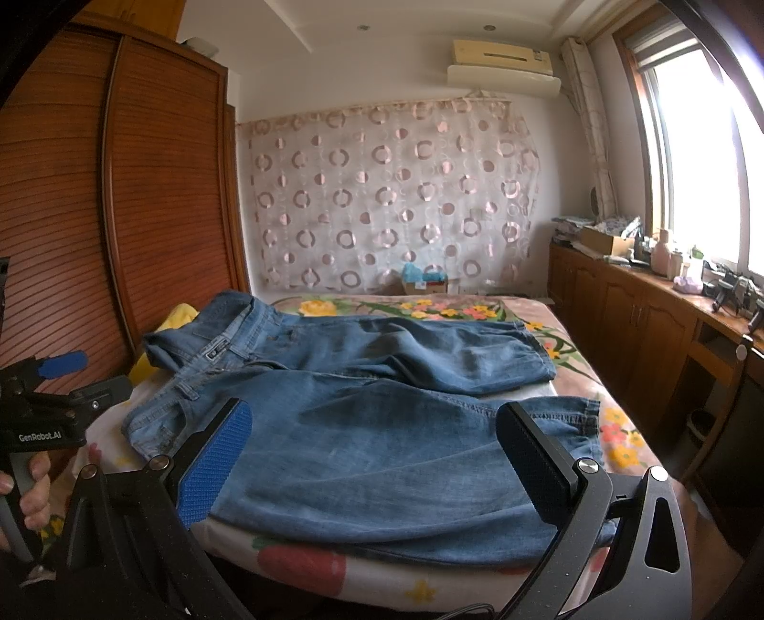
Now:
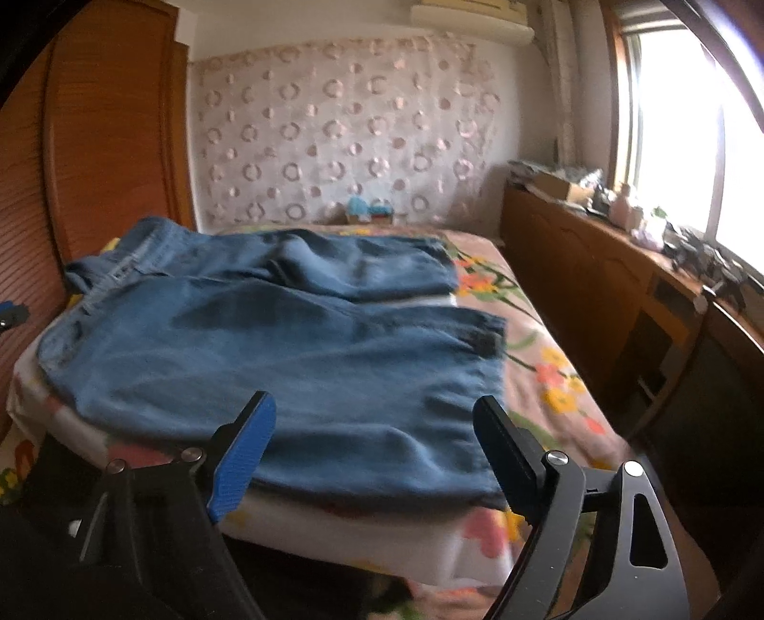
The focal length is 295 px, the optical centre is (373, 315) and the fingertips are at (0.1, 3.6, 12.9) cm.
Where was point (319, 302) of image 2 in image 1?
[453, 401]
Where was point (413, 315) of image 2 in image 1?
[532, 408]
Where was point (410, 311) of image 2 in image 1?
[528, 404]
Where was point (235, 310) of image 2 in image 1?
[373, 410]
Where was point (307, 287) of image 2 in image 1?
[436, 386]
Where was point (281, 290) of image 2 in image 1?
[420, 392]
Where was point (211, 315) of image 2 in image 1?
[347, 414]
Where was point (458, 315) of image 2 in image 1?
[564, 403]
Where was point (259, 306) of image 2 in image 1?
[400, 407]
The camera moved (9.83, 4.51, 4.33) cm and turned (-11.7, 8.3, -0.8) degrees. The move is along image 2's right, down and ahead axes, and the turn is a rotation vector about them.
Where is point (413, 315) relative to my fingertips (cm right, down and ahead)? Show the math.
In image 1: (532, 408)
Lens distortion: too large to triangulate
Estimated depth: about 29.4 cm
Right of the camera = (x - centre x) * depth / focal length = (413 - 373) * 29.4 / 295 = 4.0 cm
Down from the camera = (y - centre y) * depth / focal length = (315 - 315) * 29.4 / 295 = 0.0 cm
Offset = (right, down, depth) - fingertips = (4.0, 0.0, 29.4) - (0.1, 3.6, 12.9) = (3.9, -3.6, 16.5) cm
Would closing now pinch that exact spot? no
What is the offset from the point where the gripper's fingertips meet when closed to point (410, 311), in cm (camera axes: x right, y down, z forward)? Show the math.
In image 1: (528, 404)
Lens distortion: too large to triangulate
Estimated depth: about 29.9 cm
Right of the camera = (x - centre x) * depth / focal length = (410 - 373) * 29.9 / 295 = 3.8 cm
Down from the camera = (y - centre y) * depth / focal length = (311 - 315) * 29.9 / 295 = -0.4 cm
Offset = (right, down, depth) - fingertips = (3.8, -0.4, 29.9) - (0.1, 3.6, 12.9) = (3.7, -4.0, 17.0) cm
Would closing now pinch that exact spot? no
